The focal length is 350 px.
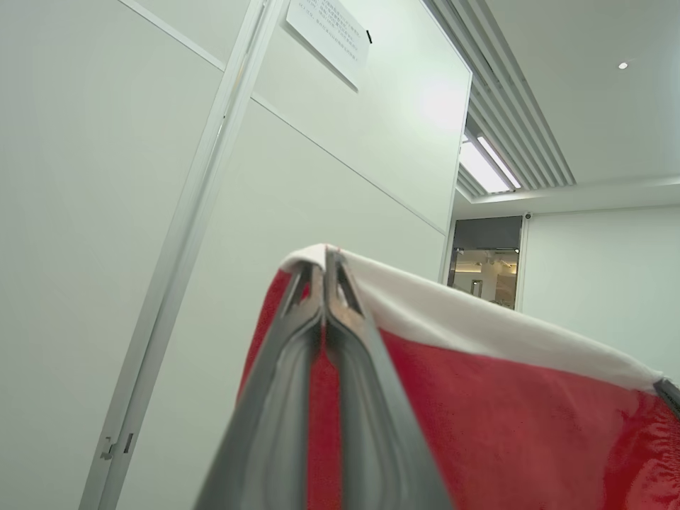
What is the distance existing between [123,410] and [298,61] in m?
0.849

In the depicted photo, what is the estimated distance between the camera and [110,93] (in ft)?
1.770

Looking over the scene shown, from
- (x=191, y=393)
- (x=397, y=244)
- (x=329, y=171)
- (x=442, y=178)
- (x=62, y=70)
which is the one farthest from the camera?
(x=442, y=178)

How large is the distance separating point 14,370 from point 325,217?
2.284 feet

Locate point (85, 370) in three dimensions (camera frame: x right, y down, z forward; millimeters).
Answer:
(-403, 185, 511)

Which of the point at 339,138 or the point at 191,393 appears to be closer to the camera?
the point at 191,393

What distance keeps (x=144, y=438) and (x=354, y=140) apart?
0.871 m

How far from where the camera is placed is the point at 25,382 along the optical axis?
1.488 feet

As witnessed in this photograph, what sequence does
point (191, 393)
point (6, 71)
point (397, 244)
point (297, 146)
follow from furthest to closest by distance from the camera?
1. point (397, 244)
2. point (297, 146)
3. point (191, 393)
4. point (6, 71)

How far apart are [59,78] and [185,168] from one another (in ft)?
0.778

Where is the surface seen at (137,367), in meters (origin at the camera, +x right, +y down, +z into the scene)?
(-0.351, 0.196, 0.572)

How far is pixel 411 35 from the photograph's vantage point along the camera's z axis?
3.658ft

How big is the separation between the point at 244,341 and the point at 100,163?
0.440m

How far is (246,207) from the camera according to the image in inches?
29.37

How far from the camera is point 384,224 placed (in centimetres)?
112.1

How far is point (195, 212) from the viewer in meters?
0.657

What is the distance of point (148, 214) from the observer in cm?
58.6

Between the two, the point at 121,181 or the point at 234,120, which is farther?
the point at 234,120

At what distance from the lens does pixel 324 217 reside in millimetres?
922

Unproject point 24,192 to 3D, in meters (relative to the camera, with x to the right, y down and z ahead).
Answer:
(-0.463, -0.092, 0.454)

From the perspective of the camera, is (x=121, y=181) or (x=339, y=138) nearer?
(x=121, y=181)

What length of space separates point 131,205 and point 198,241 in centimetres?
13.9

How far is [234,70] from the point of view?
71.9cm
